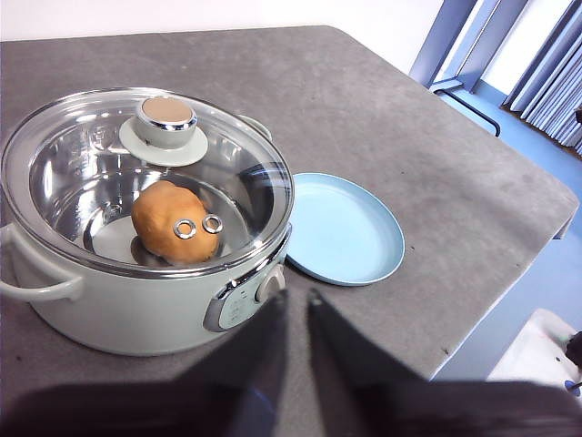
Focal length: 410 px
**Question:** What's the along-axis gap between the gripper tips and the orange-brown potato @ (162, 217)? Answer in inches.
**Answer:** 9.5in.

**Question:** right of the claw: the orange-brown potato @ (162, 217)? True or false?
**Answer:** False.

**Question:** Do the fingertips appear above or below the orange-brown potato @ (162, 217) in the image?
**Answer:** Below.

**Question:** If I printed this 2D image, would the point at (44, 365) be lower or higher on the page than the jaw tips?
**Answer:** Lower.

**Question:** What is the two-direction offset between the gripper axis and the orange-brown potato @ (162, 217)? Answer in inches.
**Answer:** Left: 4.9in / down: 2.3in.

